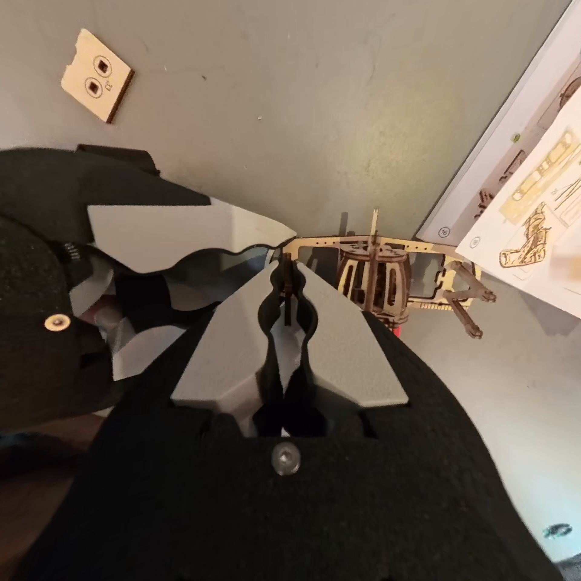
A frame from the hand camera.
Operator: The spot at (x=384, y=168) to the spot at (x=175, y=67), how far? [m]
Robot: 0.121
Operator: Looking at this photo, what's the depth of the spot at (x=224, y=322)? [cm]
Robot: 9.0
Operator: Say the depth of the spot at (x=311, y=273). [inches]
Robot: 4.7
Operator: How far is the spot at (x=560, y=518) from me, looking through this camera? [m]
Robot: 0.294
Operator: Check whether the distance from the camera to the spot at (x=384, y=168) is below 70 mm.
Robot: nope
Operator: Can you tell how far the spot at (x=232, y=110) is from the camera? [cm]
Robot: 13.0
